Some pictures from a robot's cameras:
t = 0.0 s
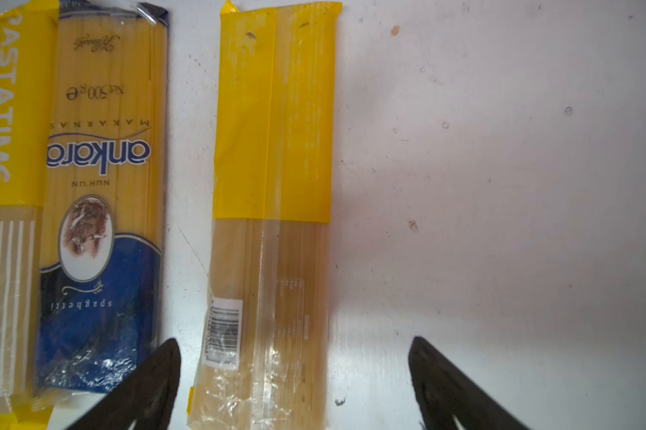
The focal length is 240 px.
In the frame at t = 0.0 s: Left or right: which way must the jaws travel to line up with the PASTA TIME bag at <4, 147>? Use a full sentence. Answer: The PASTA TIME bag at <4, 147> is positioned to the gripper's left.
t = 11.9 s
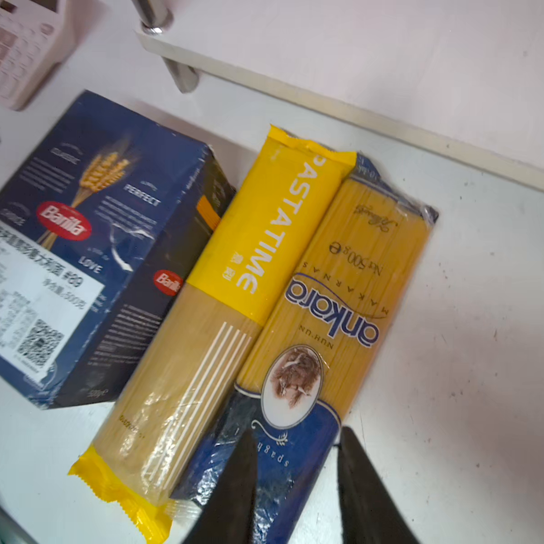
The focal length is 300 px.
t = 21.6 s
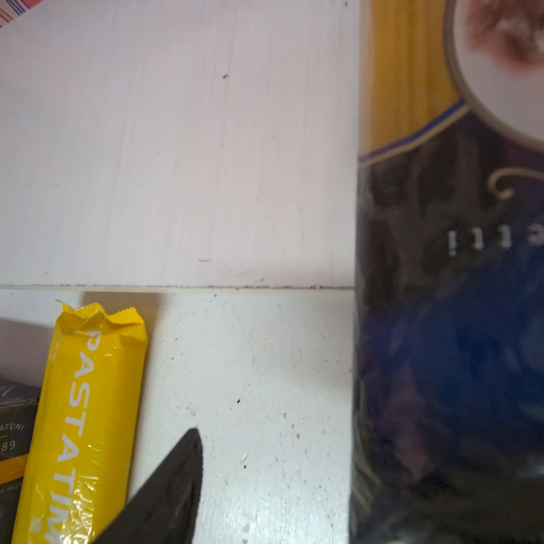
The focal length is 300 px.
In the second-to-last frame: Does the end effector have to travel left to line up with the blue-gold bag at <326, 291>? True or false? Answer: false
